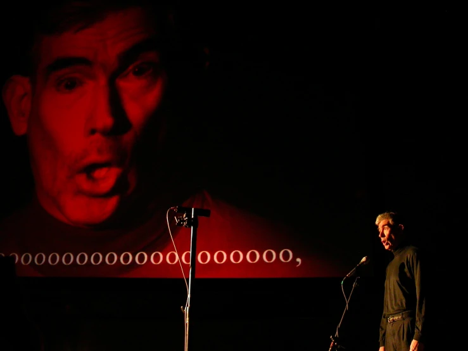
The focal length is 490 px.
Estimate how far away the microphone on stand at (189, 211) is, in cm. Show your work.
Opposite edges: (172, 209), (210, 213)
True size ≈ 22.5 cm
Apparent size = sqrt((210 - 172)^2 + (213 - 209)^2) = 38 px
Depth = focal length * true size / apparent size = 490 * 22.5 / 38 = 290.1 cm
